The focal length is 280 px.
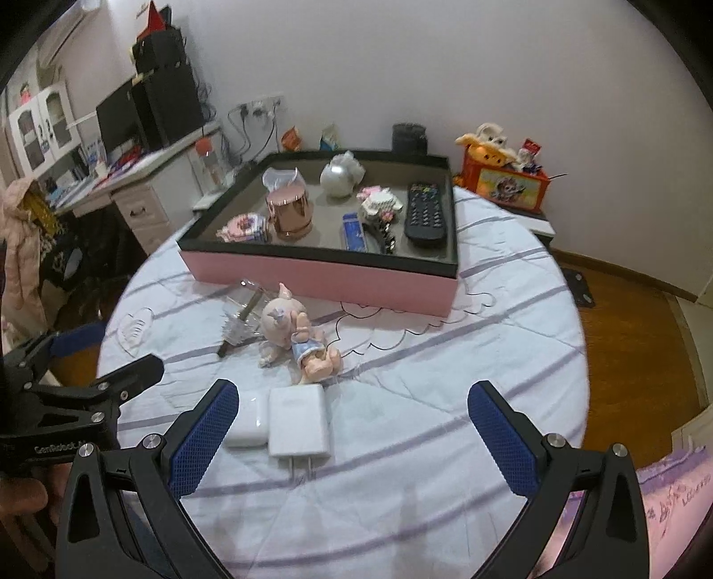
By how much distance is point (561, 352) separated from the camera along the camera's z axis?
19.4 cm

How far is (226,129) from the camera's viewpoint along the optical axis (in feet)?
3.460

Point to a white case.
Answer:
[247,423]

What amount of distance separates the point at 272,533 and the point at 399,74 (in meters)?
1.261

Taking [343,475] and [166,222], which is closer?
[343,475]

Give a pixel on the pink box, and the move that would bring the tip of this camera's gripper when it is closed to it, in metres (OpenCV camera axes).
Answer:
(321, 279), offset (-0.027, -0.059, 0.106)

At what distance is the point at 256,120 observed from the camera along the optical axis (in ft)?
3.322

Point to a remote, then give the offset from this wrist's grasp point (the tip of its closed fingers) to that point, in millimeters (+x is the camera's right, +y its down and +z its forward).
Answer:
(426,214), offset (84, -140, 166)

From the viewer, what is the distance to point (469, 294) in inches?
9.62

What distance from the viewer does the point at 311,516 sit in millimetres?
138

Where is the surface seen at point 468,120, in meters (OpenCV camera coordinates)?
(0.479, -0.758, 0.863)

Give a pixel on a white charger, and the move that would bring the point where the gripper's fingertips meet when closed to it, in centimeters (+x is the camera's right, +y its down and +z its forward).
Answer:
(300, 421), offset (-3.5, 4.0, 3.9)

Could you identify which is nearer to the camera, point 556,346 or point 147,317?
point 556,346

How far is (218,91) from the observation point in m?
0.897

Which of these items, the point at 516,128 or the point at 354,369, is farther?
the point at 516,128

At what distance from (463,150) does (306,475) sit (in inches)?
48.75

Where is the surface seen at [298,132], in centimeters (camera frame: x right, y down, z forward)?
(-23.9, -78.2, 105.7)

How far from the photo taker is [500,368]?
194mm

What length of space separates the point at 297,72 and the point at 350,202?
3.219 ft

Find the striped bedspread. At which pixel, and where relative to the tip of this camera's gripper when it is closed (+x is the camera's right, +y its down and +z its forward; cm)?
[401, 446], offset (3.3, 5.9, 3.7)

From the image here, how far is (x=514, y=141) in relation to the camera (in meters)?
0.867

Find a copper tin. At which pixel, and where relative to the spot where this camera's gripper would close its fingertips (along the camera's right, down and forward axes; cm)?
(290, 212), offset (-6.8, -13.8, 15.4)

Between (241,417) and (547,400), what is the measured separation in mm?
236
